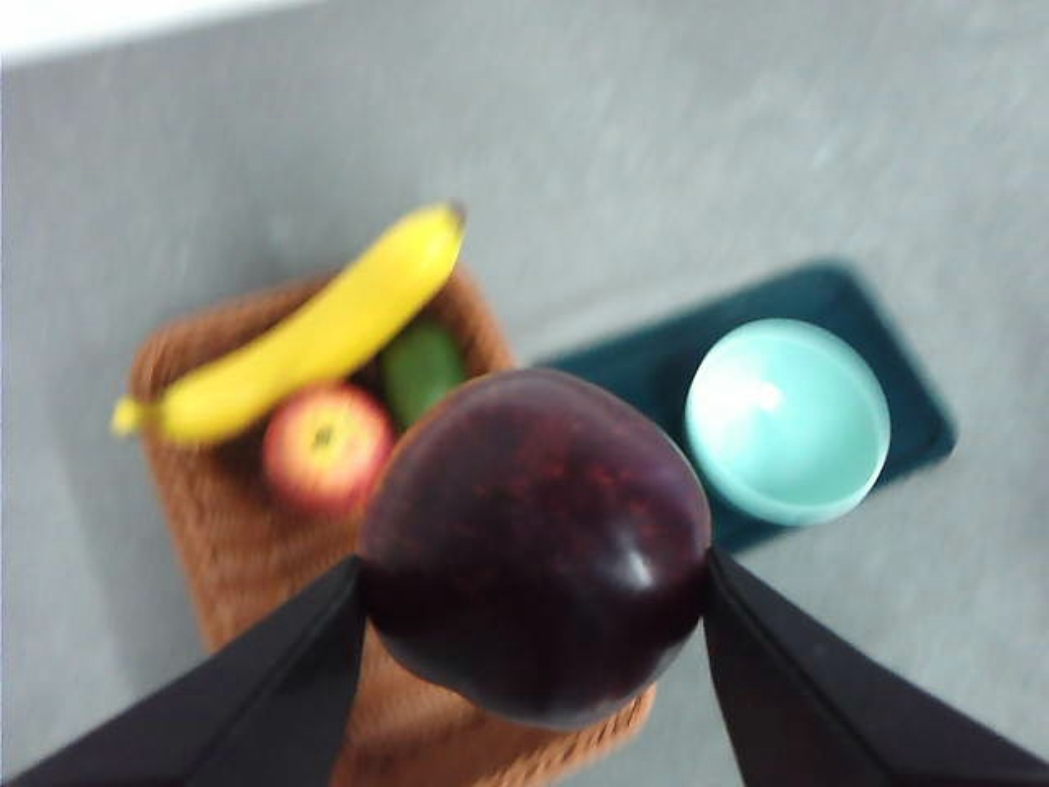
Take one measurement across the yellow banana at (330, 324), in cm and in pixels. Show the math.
True size ≈ 18.7 cm
Endpoints: (158, 435), (463, 240)
Apparent size = √((463 − 158)² + (435 − 240)²) = 362 px
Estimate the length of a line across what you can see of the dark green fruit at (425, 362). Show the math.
True size ≈ 5.2 cm
Endpoints: (384, 397), (453, 339)
Apparent size = √((453 − 384)² + (397 − 339)²) = 90 px
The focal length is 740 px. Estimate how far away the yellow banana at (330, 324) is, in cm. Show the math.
Distance from the camera = focal length × true size ÷ apparent size = 740 × 18.7 ÷ 362 = 38.2 cm
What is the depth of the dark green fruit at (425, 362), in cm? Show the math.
Distance from the camera = focal length × true size ÷ apparent size = 740 × 5.2 ÷ 90 = 42.8 cm
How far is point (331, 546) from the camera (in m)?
0.432
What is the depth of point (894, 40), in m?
0.654
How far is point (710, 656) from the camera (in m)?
0.113
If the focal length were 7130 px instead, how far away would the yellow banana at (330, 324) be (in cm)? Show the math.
Distance from the camera = focal length × true size ÷ apparent size = 7130 × 18.7 ÷ 362 = 368.3 cm
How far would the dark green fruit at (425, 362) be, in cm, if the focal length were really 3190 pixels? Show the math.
Distance from the camera = focal length × true size ÷ apparent size = 3190 × 5.2 ÷ 90 = 184.3 cm
